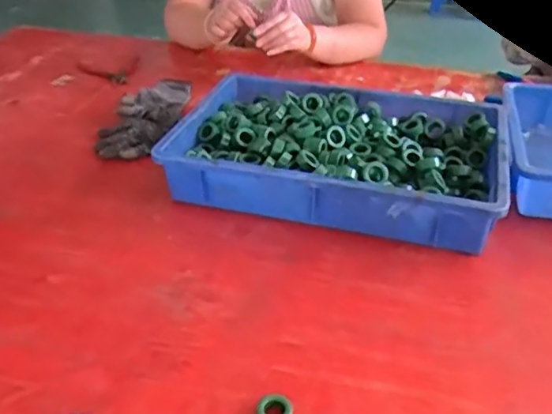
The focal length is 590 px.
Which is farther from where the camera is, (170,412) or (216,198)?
(216,198)

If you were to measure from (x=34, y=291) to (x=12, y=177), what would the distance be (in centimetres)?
27.6

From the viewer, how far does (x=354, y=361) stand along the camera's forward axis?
569mm

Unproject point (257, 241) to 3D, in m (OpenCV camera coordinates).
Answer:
(-0.024, 0.043, 0.741)

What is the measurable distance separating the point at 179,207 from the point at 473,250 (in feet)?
1.248

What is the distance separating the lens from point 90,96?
3.645 ft

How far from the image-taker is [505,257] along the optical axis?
705 mm

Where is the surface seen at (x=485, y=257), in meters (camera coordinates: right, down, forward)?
(0.249, 0.060, 0.705)

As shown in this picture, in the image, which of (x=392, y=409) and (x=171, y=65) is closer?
(x=392, y=409)

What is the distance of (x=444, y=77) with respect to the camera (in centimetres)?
116.0

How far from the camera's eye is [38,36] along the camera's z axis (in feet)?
4.265

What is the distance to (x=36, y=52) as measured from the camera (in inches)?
49.95

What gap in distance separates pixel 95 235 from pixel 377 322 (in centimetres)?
36.1

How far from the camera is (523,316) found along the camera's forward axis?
618 millimetres

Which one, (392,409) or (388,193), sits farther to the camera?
(388,193)

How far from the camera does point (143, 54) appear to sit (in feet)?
4.153

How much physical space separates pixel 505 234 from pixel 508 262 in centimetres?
6.1

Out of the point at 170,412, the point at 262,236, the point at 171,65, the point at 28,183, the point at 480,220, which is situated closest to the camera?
the point at 170,412

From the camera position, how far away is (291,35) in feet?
3.447

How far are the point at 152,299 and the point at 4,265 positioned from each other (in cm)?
18.2

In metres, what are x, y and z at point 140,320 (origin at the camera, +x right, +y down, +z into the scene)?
(-0.140, 0.117, 0.611)

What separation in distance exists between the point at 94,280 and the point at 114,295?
39 mm

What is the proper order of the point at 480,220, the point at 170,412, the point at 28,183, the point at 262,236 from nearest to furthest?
the point at 170,412, the point at 480,220, the point at 262,236, the point at 28,183
